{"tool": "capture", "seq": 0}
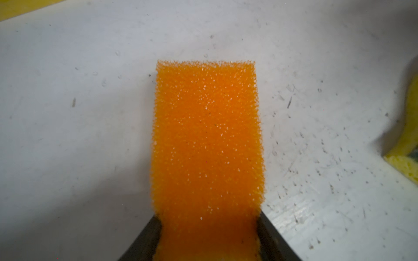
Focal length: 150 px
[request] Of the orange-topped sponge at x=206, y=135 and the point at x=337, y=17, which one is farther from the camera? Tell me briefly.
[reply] The point at x=337, y=17 sits farther back.
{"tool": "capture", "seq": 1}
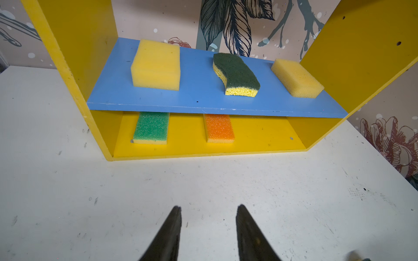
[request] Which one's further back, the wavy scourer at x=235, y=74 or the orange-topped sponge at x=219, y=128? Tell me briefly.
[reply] I think the orange-topped sponge.
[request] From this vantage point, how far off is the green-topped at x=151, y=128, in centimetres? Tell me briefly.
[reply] The green-topped at x=151, y=128 sits about 32.5 centimeters away.
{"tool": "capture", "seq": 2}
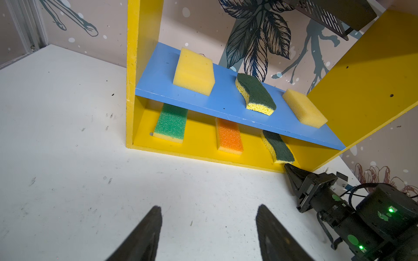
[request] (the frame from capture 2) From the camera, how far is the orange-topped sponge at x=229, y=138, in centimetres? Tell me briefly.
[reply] About 40.0 centimeters from the camera.
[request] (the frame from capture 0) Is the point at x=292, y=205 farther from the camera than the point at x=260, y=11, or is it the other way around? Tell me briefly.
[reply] The farther one is the point at x=260, y=11.
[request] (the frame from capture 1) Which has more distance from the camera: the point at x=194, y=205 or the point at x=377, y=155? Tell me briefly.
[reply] The point at x=377, y=155 is further away.
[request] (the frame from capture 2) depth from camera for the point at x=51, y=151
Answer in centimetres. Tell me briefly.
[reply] 25.2 centimeters or so.
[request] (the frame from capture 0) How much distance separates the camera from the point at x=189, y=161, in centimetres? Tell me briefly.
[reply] 8.7 centimeters, roughly.
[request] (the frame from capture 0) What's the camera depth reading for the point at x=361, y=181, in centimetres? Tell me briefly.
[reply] About 11.6 centimeters from the camera.
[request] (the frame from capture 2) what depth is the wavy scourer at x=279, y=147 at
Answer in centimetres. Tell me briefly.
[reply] Roughly 45.6 centimeters from the viewpoint.
